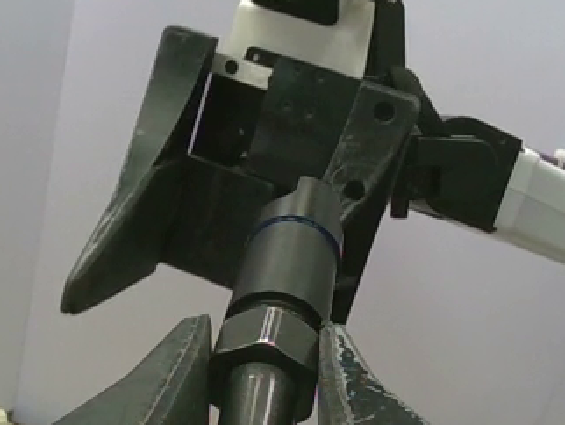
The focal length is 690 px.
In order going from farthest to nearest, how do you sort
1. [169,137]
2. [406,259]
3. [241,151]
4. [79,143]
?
1. [79,143]
2. [406,259]
3. [241,151]
4. [169,137]

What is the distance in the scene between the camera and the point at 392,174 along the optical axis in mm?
258

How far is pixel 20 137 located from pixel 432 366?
63.7 cm

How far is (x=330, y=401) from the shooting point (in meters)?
0.099

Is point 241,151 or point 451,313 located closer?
point 241,151

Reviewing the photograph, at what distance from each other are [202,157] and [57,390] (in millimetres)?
864

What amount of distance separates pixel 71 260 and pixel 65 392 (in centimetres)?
20.1

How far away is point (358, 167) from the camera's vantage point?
0.253 m

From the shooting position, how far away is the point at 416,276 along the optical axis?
2.788 ft

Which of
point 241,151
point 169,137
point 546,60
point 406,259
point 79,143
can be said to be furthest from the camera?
point 79,143

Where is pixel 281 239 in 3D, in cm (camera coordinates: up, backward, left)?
(-0.7, -16.5, 0.0)

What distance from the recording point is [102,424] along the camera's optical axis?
89mm

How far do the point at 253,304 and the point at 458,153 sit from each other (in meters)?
0.237

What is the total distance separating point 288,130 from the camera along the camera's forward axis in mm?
276

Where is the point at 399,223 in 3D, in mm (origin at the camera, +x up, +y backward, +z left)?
(-15, -854, -146)

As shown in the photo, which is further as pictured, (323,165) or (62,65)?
(62,65)

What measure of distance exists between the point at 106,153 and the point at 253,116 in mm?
753

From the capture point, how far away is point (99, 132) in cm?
100.2

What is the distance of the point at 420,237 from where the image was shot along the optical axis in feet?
2.775

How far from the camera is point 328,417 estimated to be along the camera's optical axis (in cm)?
9.5

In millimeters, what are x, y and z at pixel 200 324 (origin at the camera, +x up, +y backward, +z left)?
(-23, -143, 17)

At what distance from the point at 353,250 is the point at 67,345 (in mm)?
867
